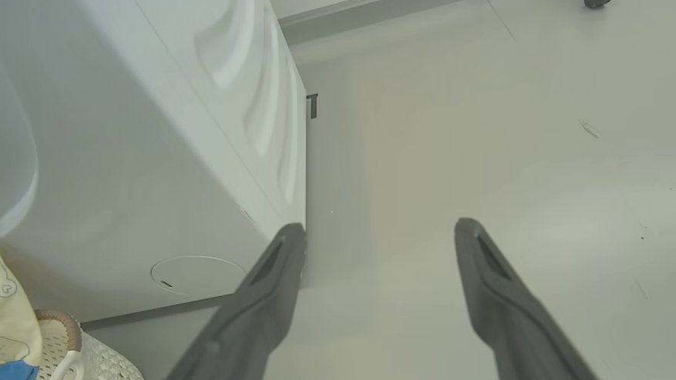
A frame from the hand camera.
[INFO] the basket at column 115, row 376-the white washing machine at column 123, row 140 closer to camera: the white washing machine
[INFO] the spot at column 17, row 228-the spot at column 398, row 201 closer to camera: the spot at column 17, row 228
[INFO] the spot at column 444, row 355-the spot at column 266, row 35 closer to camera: the spot at column 444, row 355
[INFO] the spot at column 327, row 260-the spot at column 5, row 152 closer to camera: the spot at column 5, row 152
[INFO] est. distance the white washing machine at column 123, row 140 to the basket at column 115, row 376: 10.8 inches
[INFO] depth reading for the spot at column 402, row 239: 19.9 inches
